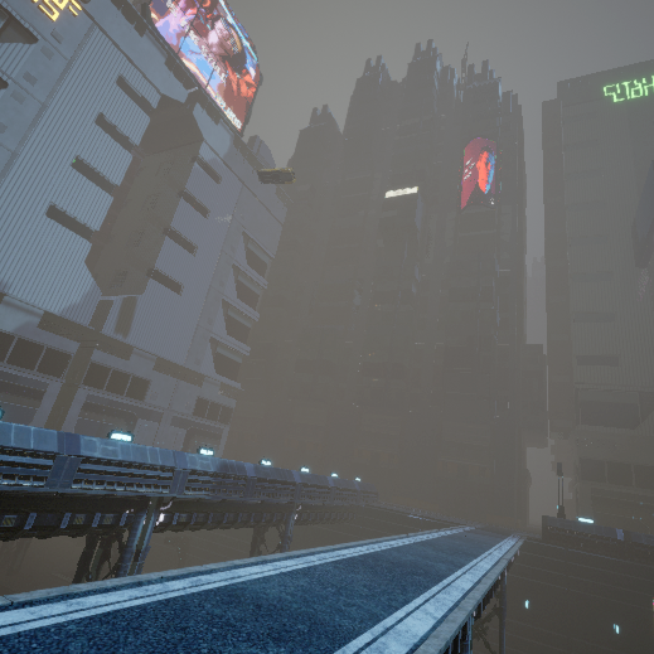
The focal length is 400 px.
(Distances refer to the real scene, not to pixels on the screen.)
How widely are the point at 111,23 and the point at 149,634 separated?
5871 cm

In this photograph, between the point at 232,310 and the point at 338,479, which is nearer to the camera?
the point at 338,479

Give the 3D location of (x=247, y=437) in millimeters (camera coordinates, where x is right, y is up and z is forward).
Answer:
(-13004, -18195, 68053)

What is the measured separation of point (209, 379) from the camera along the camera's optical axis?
58.4 meters

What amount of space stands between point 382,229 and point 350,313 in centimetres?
1506

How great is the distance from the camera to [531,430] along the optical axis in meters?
53.8

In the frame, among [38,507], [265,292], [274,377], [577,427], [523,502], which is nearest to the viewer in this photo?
[38,507]

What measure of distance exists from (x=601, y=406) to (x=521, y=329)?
14.4 metres

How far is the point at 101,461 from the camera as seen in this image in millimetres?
17574

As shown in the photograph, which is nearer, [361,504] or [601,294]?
[361,504]

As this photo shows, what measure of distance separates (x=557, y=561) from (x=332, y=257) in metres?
56.1

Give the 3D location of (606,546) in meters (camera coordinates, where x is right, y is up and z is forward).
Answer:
(22.63, -17.65, 32.30)

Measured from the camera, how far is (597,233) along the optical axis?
183 feet

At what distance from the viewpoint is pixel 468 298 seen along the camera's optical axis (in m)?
57.5

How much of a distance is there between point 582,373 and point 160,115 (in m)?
68.3

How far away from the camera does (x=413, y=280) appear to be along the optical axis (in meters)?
63.6

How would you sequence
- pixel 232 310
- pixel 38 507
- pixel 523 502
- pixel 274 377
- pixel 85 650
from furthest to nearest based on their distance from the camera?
pixel 274 377
pixel 232 310
pixel 523 502
pixel 38 507
pixel 85 650

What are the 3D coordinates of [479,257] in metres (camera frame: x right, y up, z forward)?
(22.64, 10.35, 58.44)

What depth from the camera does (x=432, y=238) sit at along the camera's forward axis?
223ft

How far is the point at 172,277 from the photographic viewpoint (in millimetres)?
52427

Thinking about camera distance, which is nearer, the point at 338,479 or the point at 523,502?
the point at 338,479

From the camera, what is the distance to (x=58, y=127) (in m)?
40.2

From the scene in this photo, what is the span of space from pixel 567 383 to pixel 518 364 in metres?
6.50
